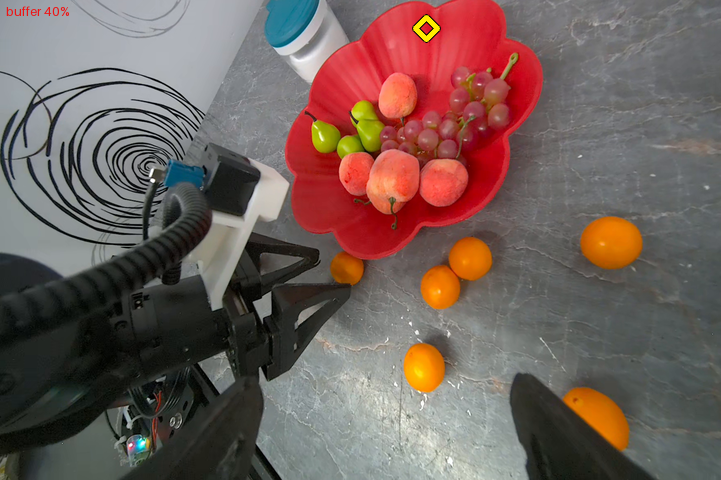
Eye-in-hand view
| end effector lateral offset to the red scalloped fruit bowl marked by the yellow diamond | right 5 centimetres |
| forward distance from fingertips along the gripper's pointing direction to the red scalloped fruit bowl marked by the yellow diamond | 28 centimetres |
